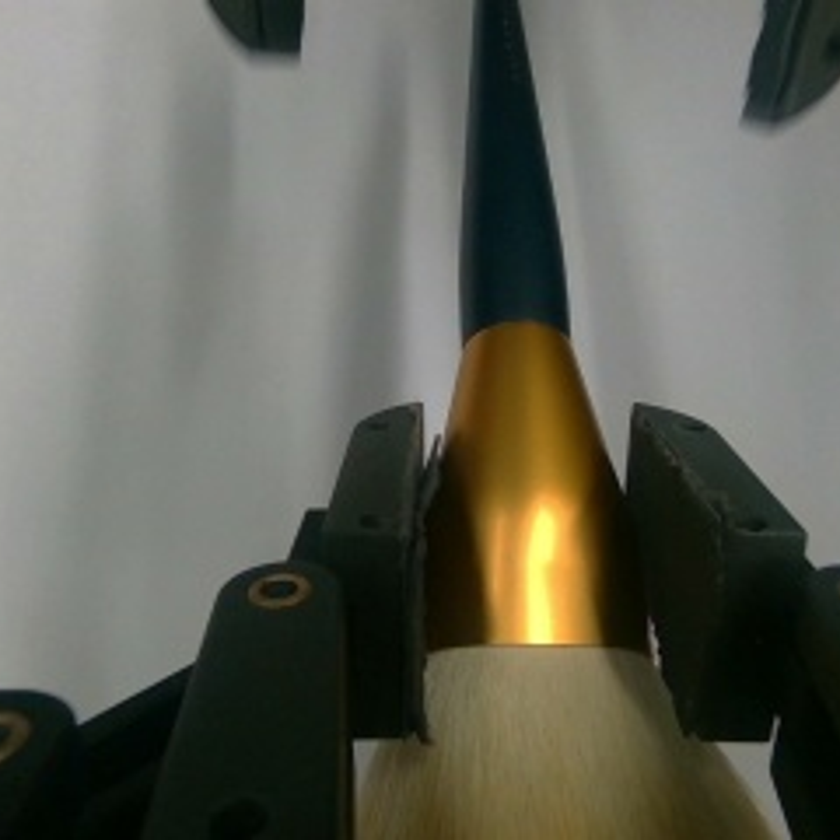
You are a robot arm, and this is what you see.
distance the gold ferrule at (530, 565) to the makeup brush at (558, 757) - 2 cm
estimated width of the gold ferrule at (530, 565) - 2 cm
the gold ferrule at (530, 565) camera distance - 7 cm
